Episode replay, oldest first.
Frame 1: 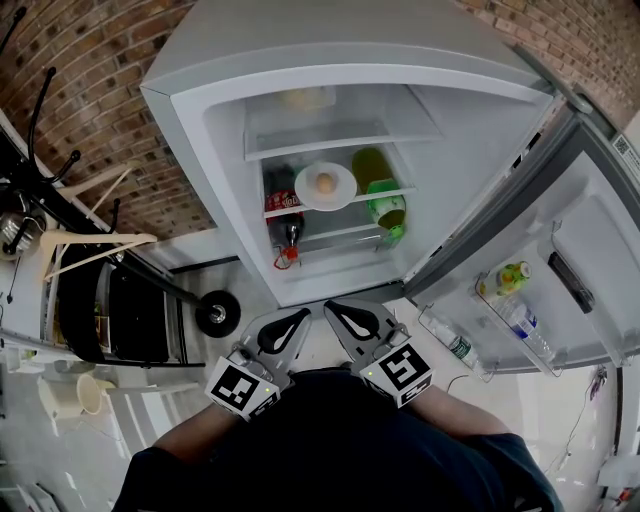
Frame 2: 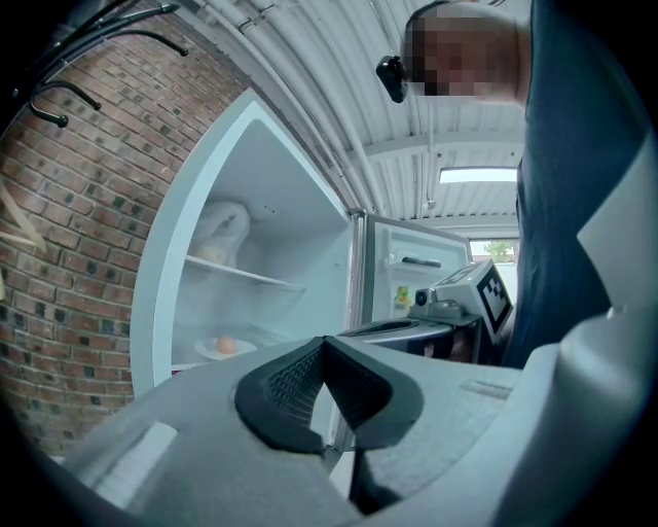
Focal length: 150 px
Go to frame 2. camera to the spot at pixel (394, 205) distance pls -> 103.1 inches.
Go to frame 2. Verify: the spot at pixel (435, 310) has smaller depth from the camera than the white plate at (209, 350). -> yes
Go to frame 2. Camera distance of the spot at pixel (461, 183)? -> It's roughly 69.4 inches from the lens.
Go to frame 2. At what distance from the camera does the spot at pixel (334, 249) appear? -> About 20.9 inches from the camera.
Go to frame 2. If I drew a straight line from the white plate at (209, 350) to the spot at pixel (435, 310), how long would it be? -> The distance is about 18.6 inches.
